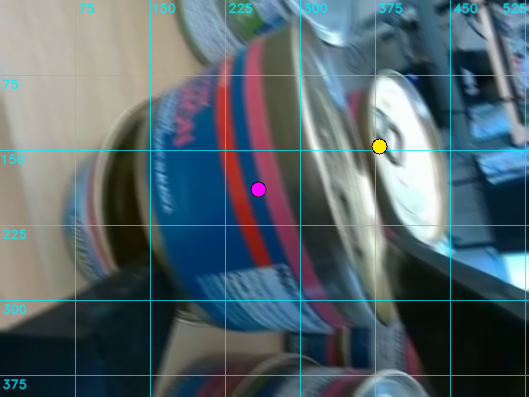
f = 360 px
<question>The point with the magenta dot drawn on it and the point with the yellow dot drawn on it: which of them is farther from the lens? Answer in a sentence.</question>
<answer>That's the point with the yellow dot drawn on it.</answer>
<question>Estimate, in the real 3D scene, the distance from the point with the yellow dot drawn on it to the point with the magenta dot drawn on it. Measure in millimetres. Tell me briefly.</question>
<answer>Roughly 96 mm.</answer>
